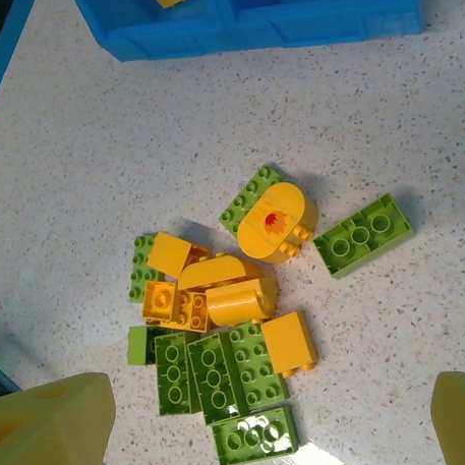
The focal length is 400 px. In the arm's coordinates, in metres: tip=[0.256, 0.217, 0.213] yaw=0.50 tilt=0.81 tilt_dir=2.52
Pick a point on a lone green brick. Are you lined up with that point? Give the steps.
Lone green brick: pixel (363, 234)
Spot straight below the gripper: (396, 360)
Offset right in the picture ≈ -0.012 m
Offset up in the picture ≈ 0.086 m
Picture right, in the arm's axes = (cos(yaw), sin(yaw)) = (cos(0.50), sin(0.50)) = (0.878, 0.479)
Picture up, in the arm's axes = (-sin(yaw), cos(yaw)) = (-0.479, 0.878)
Move = offset right × picture right + offset up × picture up = -0.012 × (0.878, 0.479) + 0.086 × (-0.479, 0.878) = (-0.052, 0.070) m
Target = tip + move = (0.256, 0.217) + (-0.052, 0.070) = (0.204, 0.287) m
Length of the move = √((-0.052)² + 0.070²) = 0.087 m
Lined up (within 0.02 m)? 0.087 ≥ 0.02, so no
